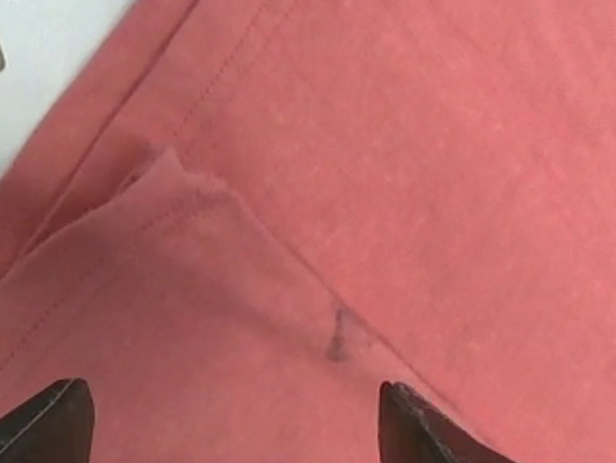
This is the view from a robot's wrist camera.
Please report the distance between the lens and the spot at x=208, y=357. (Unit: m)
0.201

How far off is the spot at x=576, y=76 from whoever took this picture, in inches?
9.1

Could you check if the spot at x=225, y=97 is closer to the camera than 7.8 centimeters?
No

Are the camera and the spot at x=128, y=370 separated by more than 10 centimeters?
Yes

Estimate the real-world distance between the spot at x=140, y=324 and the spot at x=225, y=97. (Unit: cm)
6.1

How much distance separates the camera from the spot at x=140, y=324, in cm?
19.1

